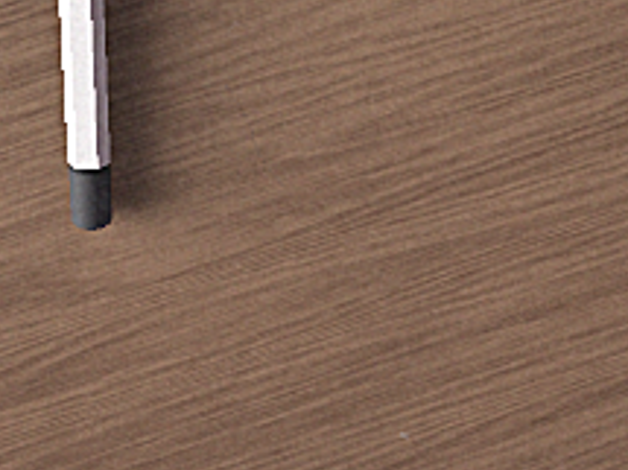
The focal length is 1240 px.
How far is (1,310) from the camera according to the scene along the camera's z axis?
281mm

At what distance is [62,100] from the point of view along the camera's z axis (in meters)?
0.261

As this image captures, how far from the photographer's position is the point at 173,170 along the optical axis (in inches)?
10.57

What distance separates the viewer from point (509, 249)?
0.280 m
